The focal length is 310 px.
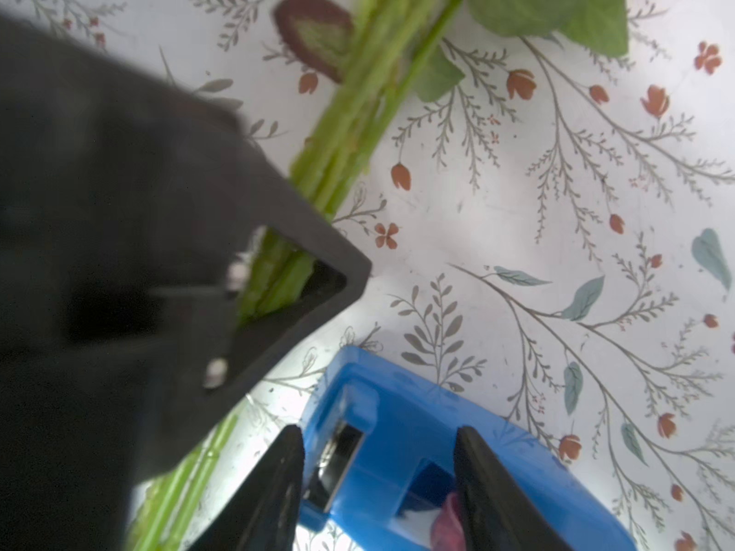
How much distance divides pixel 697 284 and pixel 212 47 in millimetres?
258

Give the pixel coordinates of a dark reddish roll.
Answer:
(445,522)

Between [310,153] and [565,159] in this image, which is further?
[565,159]

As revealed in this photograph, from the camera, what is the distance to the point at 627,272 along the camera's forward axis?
150mm

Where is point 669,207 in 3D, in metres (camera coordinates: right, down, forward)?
(0.156, -0.033, 0.152)

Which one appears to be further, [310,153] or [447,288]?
[447,288]

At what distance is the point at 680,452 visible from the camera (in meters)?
0.150

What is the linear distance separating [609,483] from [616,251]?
10.6 cm

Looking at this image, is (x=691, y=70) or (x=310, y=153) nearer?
(x=310, y=153)

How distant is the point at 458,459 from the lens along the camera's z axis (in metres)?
0.096

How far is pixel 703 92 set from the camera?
15.5 centimetres

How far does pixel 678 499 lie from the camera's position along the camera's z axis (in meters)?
0.150

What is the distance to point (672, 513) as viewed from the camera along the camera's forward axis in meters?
0.149

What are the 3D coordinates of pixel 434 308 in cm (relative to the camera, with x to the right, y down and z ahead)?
(3.1, 1.4, 14.2)

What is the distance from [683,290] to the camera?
0.152 meters

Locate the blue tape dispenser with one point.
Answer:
[418,414]

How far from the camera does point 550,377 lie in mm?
145

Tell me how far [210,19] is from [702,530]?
32.6cm

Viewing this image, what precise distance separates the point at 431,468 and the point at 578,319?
10.1 centimetres
